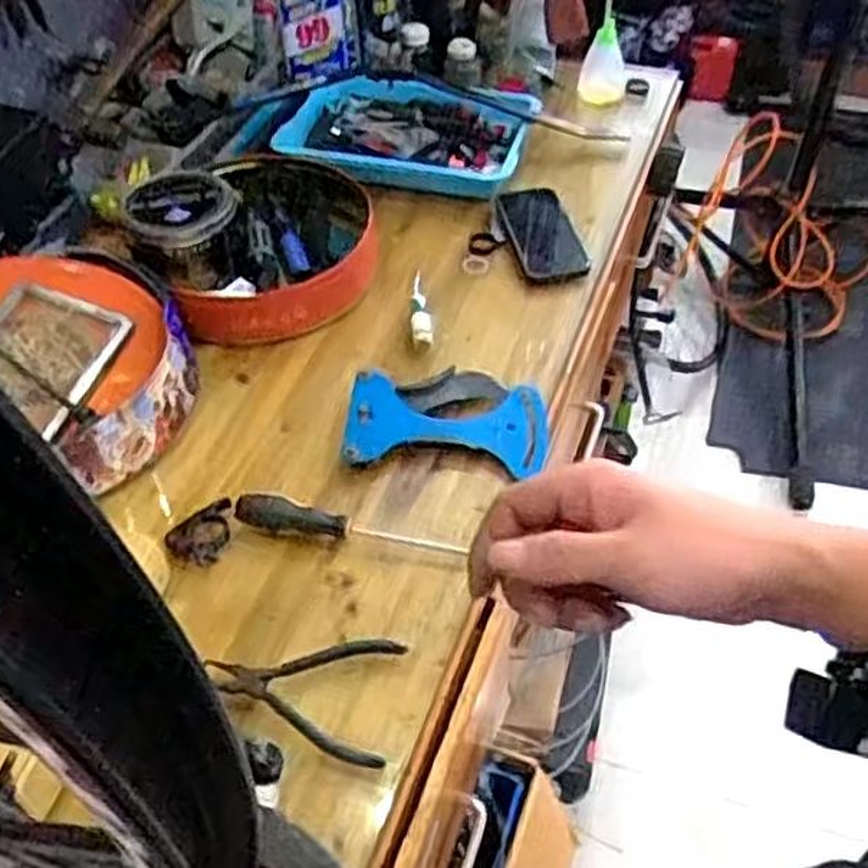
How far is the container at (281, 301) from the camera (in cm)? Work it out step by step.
Edges: (172, 285), (370, 285)
Actual size across the line of sight ≈ 22.8 cm
Apparent size = 370 − 172 = 198 px
Focal length ≈ 940 px
Distance = focal length × actual size / apparent size = 940 × 22.8 / 198 = 108.2 cm
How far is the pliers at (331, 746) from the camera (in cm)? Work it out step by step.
Edges: (205, 662), (386, 764)
Actual size across the line of sight ≈ 16.1 cm
Apparent size = √((386 − 205)² + (764 − 662)²) = 208 px
Distance = focal length × actual size / apparent size = 940 × 16.1 / 208 = 72.8 cm
